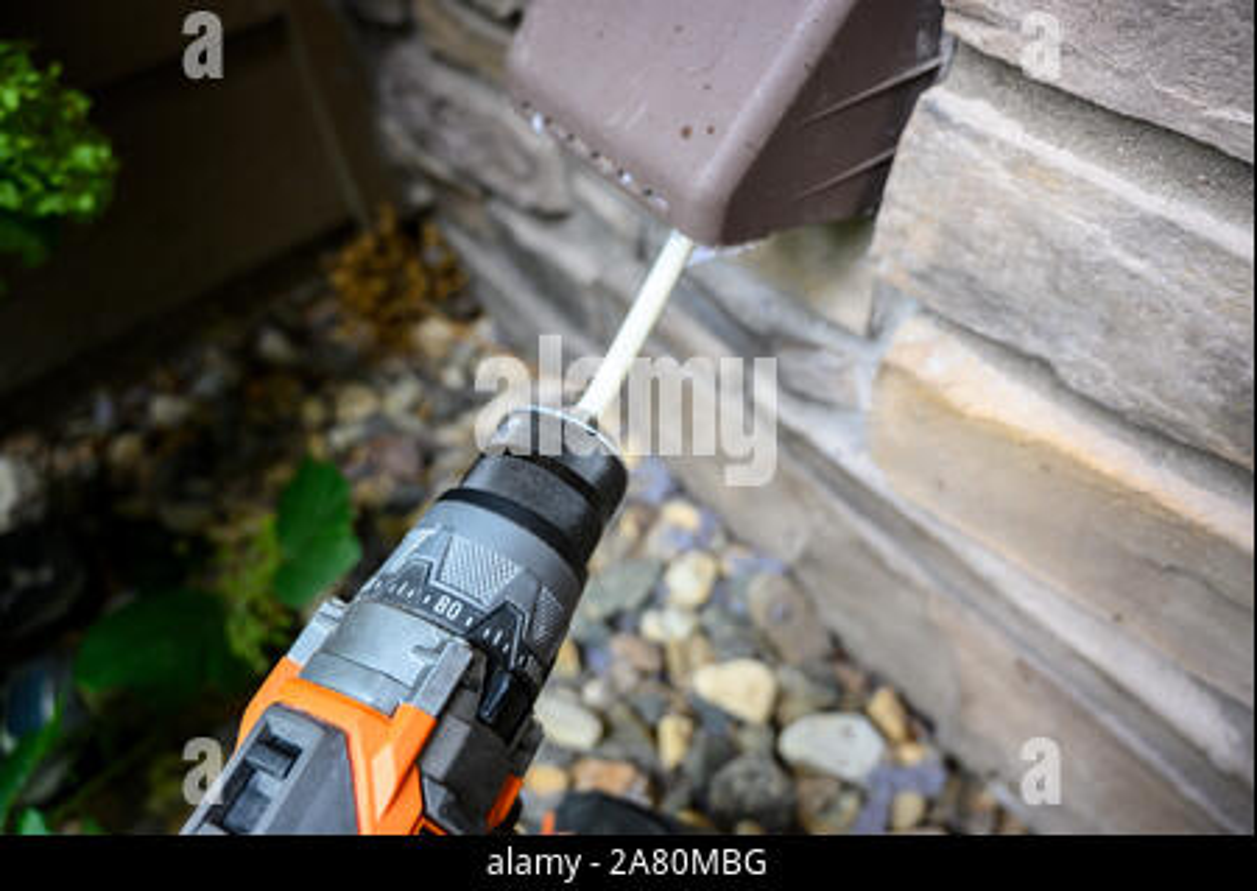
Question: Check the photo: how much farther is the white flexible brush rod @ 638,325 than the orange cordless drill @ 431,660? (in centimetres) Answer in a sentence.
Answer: The white flexible brush rod @ 638,325 sits 7.8 cm further back.

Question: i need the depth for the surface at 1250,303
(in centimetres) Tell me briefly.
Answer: Roughly 47.0 cm from the viewpoint.

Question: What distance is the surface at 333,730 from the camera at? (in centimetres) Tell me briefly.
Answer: 42.5 cm or so.

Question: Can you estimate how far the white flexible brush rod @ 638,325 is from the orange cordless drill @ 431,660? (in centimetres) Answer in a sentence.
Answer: That's roughly 14.9 cm.

